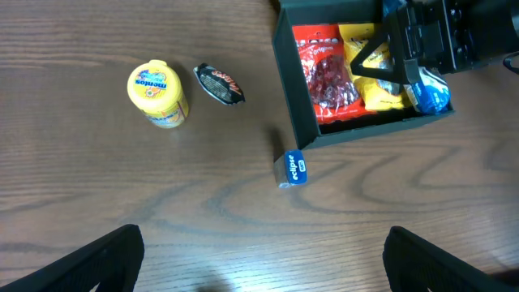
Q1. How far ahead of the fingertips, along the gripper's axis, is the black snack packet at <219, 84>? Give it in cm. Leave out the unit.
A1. 30.4

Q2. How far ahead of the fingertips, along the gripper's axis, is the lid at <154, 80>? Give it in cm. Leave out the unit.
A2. 21.4

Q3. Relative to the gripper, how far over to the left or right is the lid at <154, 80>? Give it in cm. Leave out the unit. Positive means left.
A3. +11.5

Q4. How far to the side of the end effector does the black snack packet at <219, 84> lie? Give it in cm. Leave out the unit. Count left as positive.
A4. +6.0

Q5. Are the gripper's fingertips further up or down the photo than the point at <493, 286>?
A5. up

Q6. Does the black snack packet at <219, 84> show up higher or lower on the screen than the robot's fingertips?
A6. higher

